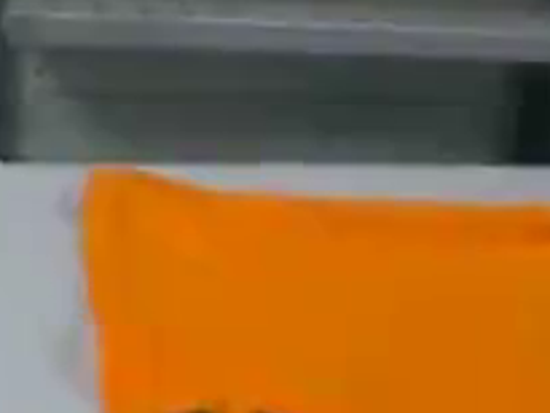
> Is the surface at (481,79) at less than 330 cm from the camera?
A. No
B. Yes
B
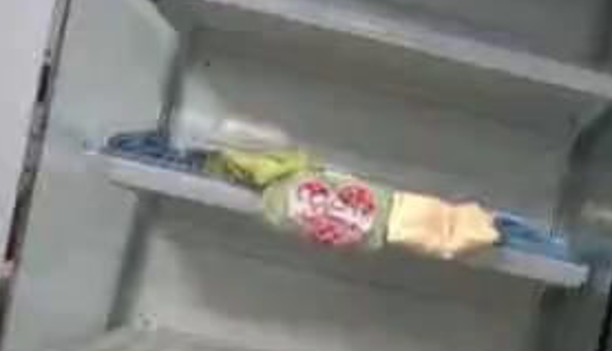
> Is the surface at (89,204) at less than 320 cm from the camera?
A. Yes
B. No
A
